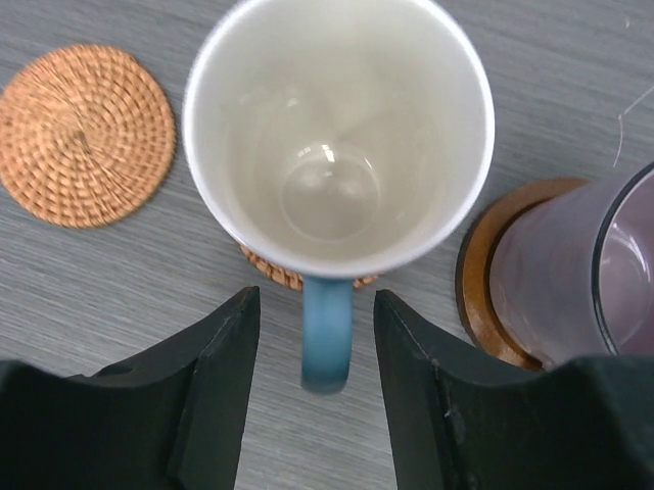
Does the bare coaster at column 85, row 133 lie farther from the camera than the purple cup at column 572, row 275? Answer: Yes
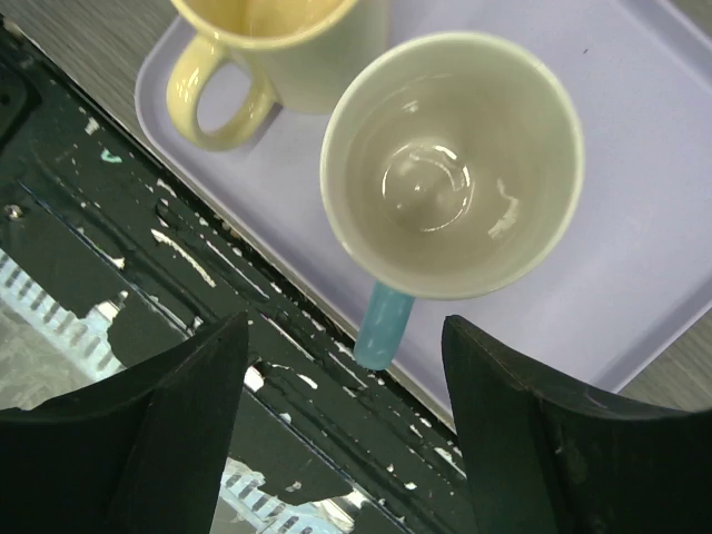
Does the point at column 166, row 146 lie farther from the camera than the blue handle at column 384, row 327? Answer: Yes
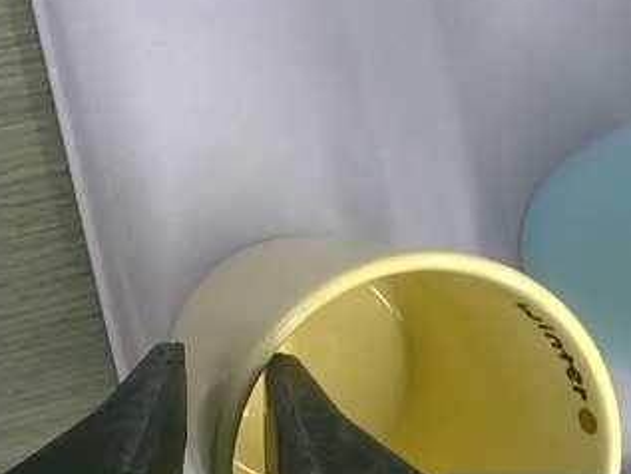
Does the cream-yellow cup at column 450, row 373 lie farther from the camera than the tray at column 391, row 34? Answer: No
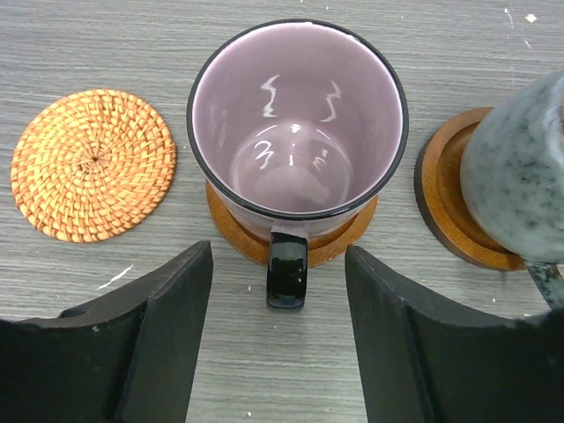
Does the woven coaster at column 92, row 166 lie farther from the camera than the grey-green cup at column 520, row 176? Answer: Yes
